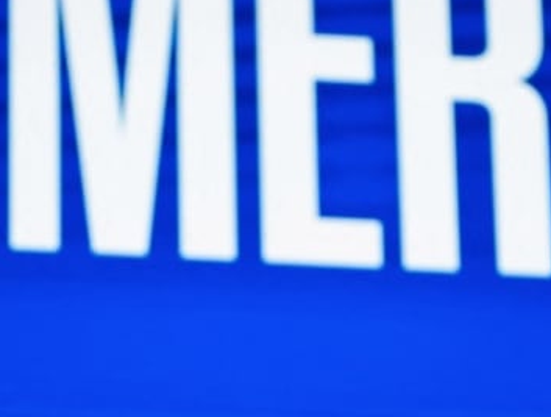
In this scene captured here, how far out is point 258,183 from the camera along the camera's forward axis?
6.55m

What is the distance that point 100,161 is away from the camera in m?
6.49

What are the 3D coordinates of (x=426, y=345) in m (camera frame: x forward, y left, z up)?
(6.48, -0.21, -0.19)

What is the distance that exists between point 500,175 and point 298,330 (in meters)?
0.41

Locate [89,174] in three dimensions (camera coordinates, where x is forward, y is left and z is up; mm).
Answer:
(6476, 253, 47)

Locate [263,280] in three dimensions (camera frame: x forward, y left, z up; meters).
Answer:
(6.47, 0.02, -0.10)

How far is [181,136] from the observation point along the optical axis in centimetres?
655

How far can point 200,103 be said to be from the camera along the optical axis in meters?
6.58

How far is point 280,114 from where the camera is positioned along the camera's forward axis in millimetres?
6596

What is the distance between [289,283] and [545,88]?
1.74 feet

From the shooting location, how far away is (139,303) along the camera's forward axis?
21.0ft

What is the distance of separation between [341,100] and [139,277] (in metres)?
0.43

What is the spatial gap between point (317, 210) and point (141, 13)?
38 centimetres

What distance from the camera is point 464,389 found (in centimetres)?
645

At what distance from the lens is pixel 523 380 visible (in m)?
6.47

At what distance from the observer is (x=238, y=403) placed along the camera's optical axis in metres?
6.36

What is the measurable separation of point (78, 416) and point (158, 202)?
36 cm

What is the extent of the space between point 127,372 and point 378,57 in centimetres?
66
